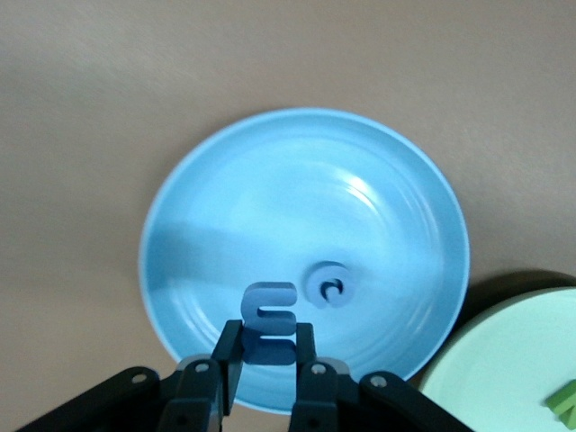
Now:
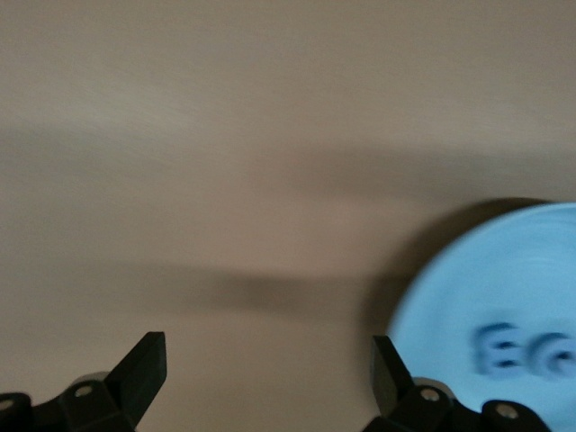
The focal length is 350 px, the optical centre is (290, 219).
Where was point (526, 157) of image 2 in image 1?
[287, 48]
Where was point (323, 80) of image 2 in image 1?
out of view
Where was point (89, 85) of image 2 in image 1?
out of view
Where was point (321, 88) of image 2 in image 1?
out of view
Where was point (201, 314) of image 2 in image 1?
out of view
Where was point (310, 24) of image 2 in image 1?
out of view
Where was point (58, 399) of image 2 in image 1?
on the gripper
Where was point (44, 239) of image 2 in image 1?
out of view
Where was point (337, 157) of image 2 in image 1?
out of view
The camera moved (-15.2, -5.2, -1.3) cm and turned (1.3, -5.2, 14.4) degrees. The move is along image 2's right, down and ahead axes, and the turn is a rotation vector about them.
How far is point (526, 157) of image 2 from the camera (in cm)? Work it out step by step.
Same point in image 1: (287, 48)
Lens distortion: small
Without the rotation = (287, 48) rotated by (-1.3, 5.2, -14.4) degrees = (277, 60)
Shift in x = 277 − 526 = -249 px
Pixels from centre = 277 − 290 = -13 px
Depth = (focal length × move right − pixels from centre × move ahead) ÷ shift = (350 × (-15.2) − (-13) × (-1.3)) ÷ (-249) = (-5320 − 16.9) ÷ (-249) = -5336.9 ÷ (-249) = 21.4 cm
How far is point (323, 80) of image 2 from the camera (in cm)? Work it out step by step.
Same point in image 1: out of view, so can't triangulate
Depth ≈ 20.3 cm
